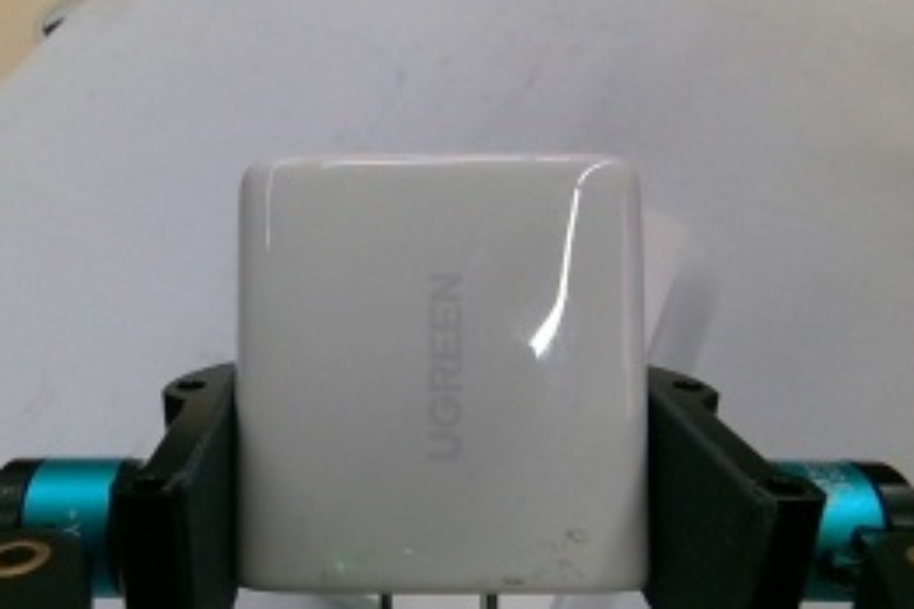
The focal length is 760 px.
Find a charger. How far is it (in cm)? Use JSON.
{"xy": [442, 362], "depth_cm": 9.6}
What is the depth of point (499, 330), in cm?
9.6
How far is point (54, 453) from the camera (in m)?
0.316
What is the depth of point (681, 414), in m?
0.092
